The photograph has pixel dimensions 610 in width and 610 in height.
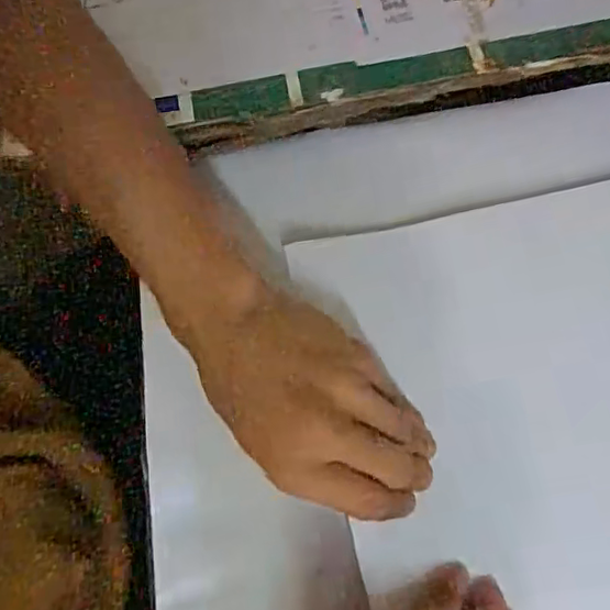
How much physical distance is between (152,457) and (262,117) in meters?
0.206

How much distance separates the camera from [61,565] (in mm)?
506

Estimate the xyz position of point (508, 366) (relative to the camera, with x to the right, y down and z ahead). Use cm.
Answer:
(13.2, 3.5, 42.9)

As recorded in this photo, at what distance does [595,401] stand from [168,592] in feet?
0.886

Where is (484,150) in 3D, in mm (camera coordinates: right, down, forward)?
(120, -104, 408)

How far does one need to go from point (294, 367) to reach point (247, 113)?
0.169 meters

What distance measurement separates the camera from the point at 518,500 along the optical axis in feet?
1.394

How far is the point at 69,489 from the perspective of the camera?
51.7 centimetres

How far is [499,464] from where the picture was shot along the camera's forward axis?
1.410ft

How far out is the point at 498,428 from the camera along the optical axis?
1.415ft

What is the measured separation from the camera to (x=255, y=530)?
1.238ft

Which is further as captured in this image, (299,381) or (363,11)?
(363,11)

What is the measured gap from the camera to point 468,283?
41.8cm

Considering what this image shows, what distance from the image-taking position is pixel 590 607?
400 mm

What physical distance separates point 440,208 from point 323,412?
170 millimetres

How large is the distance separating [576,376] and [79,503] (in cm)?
36.6

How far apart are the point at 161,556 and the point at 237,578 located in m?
0.042

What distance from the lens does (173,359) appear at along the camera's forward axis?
36.4 cm

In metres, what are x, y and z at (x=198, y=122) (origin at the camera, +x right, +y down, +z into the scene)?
(-0.067, -0.116, 0.382)

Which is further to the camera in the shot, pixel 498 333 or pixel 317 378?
pixel 498 333

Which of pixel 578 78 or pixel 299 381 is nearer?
pixel 299 381
